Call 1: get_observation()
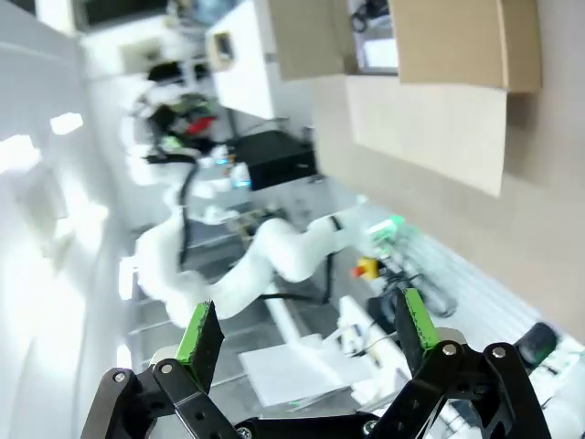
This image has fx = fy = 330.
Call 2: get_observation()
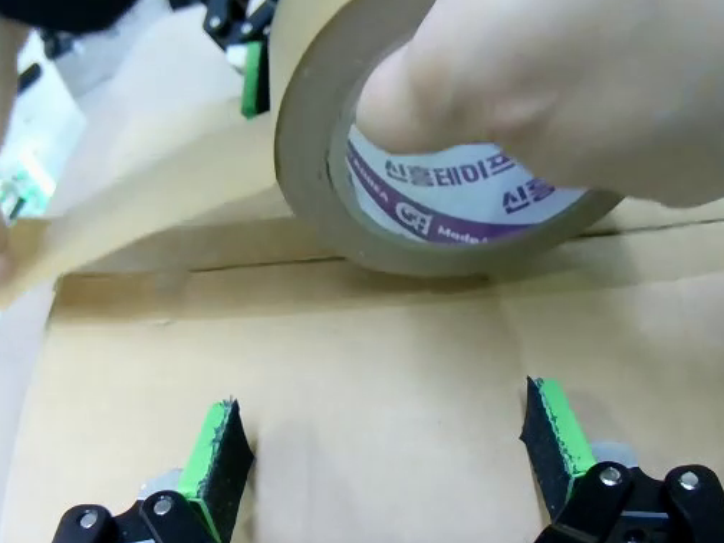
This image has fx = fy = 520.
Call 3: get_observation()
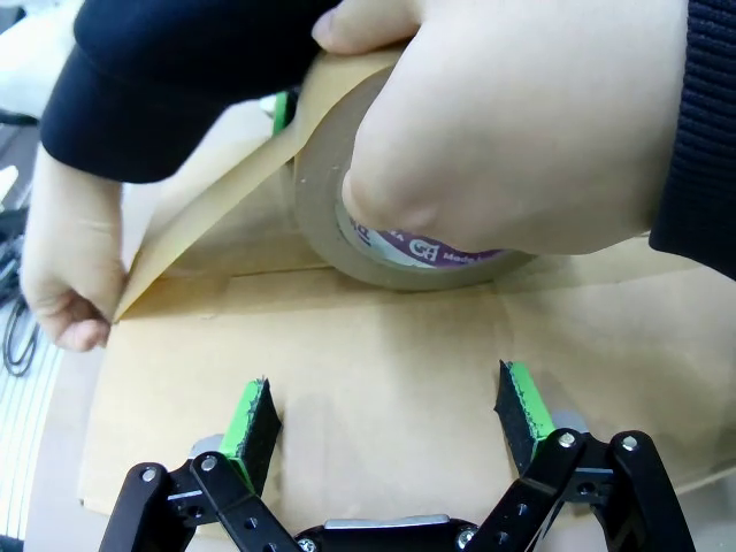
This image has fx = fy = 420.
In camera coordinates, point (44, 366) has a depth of 0.479 m.
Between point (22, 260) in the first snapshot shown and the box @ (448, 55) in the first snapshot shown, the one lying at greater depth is point (22, 260) in the first snapshot shown.
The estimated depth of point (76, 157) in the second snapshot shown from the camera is 0.446 m.
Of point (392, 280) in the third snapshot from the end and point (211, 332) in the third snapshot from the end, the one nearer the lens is point (211, 332) in the third snapshot from the end.
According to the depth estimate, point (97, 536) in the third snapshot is 0.221 m from the camera.
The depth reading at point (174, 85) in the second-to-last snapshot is 0.503 m.
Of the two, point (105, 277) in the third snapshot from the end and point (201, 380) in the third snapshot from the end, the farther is point (105, 277) in the third snapshot from the end.
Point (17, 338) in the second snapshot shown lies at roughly 0.331 m from the camera.
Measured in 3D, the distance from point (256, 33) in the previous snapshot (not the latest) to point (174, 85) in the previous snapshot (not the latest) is 0.306 m.
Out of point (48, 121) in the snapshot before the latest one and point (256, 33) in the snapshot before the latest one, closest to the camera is point (256, 33) in the snapshot before the latest one.
